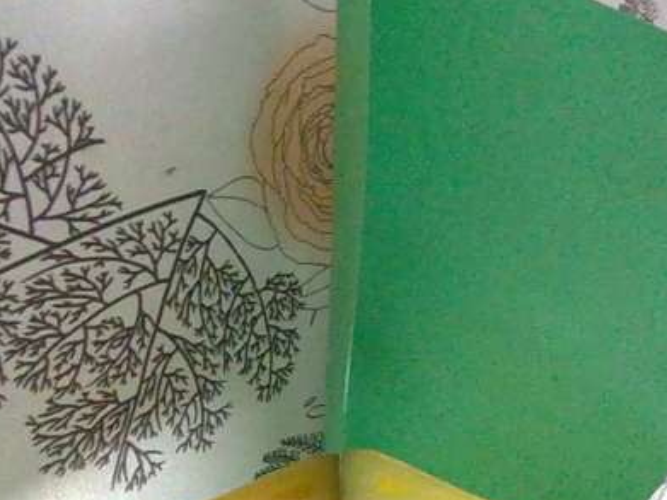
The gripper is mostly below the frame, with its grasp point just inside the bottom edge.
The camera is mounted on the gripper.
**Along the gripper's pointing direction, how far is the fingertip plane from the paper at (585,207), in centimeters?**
3.9

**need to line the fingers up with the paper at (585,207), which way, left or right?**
right

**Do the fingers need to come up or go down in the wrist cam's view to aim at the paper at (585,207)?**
up

